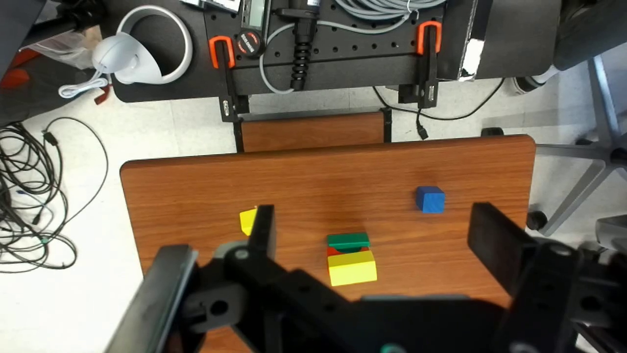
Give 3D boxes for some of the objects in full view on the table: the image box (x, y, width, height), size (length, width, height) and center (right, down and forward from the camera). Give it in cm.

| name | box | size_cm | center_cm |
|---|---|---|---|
| blue cube | [416, 186, 29, 27] | [3.2, 3.0, 3.4] | [16.5, 3.1, 51.4] |
| green block | [327, 233, 43, 18] | [5.7, 1.4, 2.7] | [5.2, 9.5, 53.6] |

